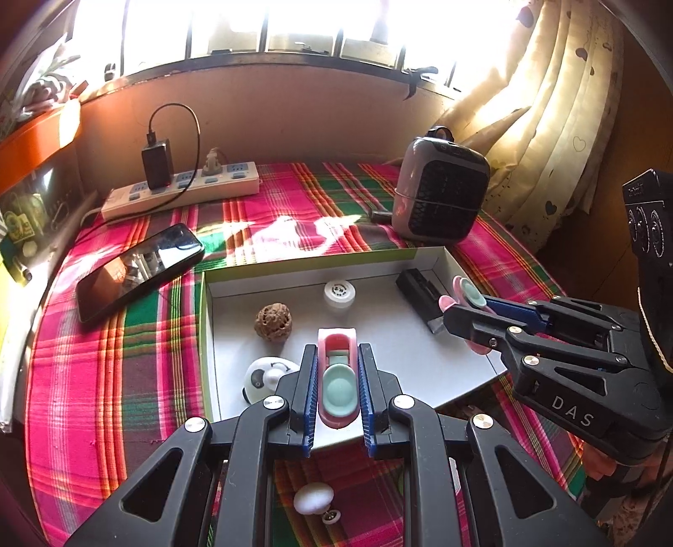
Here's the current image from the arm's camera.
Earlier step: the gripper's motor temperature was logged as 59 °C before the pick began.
quick q: the round white toy at column 263, row 376 under 0.2 m from the cam? -> Yes
Report the depth value at the surface at column 146, row 451. -> Around 0.117 m
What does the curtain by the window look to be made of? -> It looks to be made of fabric.
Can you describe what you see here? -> Black gripper jaws hold a pink and pale green item over a shallow box of small objects on a plaid-covered table, with a phone, a power strip and a sunny window beyond, and a second gripper at the right.
does the camera sit more than 0.1 m from the box at column 294, row 263 -> Yes
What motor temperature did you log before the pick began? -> The logged motor temperature was 59 °C.
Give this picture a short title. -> Gripper holding a pink clip
